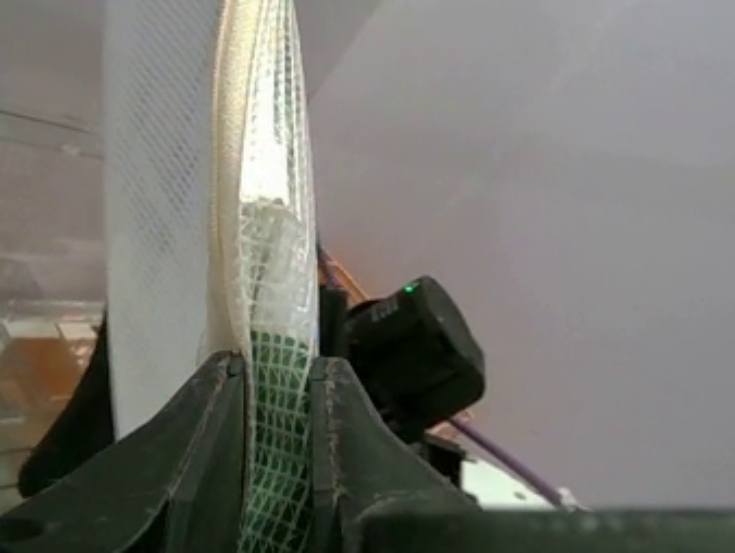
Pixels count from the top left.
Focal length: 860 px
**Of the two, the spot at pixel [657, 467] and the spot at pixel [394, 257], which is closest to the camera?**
The spot at pixel [657, 467] is in front.

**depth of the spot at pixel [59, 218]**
Around 0.594 meters.

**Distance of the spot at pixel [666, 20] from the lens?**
It's roughly 0.864 meters from the lens.

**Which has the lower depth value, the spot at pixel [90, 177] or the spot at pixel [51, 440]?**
The spot at pixel [51, 440] is closer to the camera.

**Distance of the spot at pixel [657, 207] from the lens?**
Looks like 0.864 meters.

